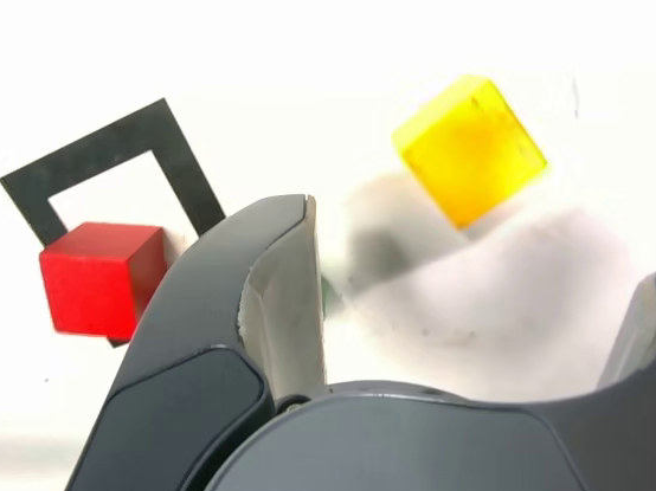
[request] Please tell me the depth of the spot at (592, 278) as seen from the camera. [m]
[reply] 0.228 m
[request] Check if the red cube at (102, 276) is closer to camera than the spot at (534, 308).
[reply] yes
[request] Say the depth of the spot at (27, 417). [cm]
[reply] 28.0 cm
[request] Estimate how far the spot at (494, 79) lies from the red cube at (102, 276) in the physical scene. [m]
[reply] 0.185 m
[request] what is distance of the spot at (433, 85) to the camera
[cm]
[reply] 19.6 cm
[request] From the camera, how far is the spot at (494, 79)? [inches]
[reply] 7.7 in
